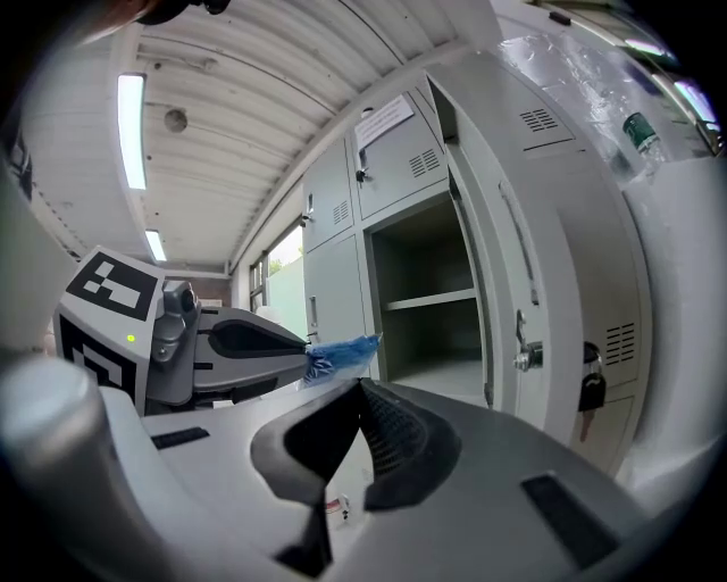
What's the range from the camera to the packet at x=340, y=354? -> 16.2 cm
If I'm looking through this camera, how far away is the surface at x=471, y=351? -> 55.7 cm
Could you tell me how far apart the surface at x=276, y=209 and the packet at x=340, y=354 really are? -> 243.0 cm
Out of the surface at x=307, y=254 and the surface at x=282, y=291, which one is the farther away? -> the surface at x=282, y=291
Which is closest to the camera between the surface at x=308, y=366 and the surface at x=385, y=217? -> the surface at x=308, y=366
dist the surface at x=282, y=291 to the surface at x=308, y=366? -> 247.5 cm
Which is closer: the surface at x=281, y=334, the surface at x=276, y=209? -> the surface at x=281, y=334
